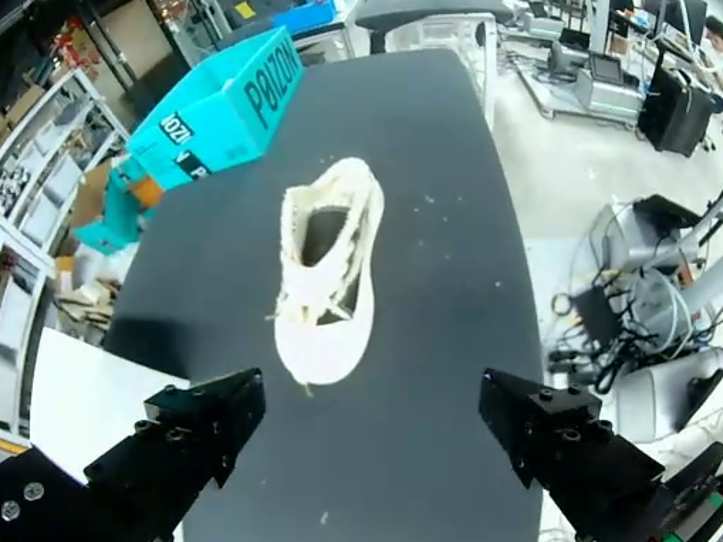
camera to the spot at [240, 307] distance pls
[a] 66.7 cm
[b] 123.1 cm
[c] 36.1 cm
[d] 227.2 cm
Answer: c
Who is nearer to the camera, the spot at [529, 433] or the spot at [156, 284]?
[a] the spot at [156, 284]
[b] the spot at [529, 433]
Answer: b
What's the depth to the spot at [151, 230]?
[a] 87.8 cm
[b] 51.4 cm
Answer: b
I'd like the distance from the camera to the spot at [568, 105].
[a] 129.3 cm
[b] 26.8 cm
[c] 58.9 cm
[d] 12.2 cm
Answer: a
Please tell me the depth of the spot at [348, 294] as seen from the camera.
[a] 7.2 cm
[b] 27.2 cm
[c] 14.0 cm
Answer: b
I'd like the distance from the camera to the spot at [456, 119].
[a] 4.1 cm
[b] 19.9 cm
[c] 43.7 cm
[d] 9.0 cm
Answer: c
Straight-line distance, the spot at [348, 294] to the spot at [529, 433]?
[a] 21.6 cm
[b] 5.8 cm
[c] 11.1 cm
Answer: a
